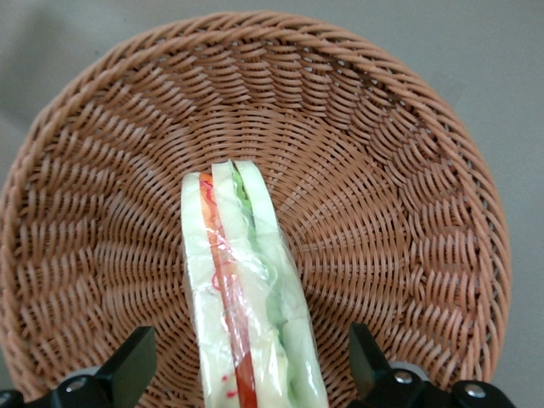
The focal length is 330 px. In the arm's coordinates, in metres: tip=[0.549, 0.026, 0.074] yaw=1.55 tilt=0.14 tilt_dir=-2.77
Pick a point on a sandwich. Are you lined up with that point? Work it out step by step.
Sandwich: at (247, 307)
Where the gripper would land: (250, 314)
Offset right in the picture ≈ 0.003 m
Offset up in the picture ≈ 0.013 m
Picture right, in the arm's axes = (cos(yaw), sin(yaw)) = (cos(1.55), sin(1.55)) = (0.021, 1.000)
Picture up, in the arm's axes = (-sin(yaw), cos(yaw)) = (-1.000, 0.021)
Move = offset right × picture right + offset up × picture up = 0.003 × (0.021, 1.000) + 0.013 × (-1.000, 0.021) = (-0.013, 0.003) m
Goal = tip + move = (0.549, 0.026) + (-0.013, 0.003) = (0.536, 0.029) m
Distance to move = √((-0.013)² + 0.003²) = 0.013 m
Lined up (within 0.02 m)? 0.013 < 0.02, so yes
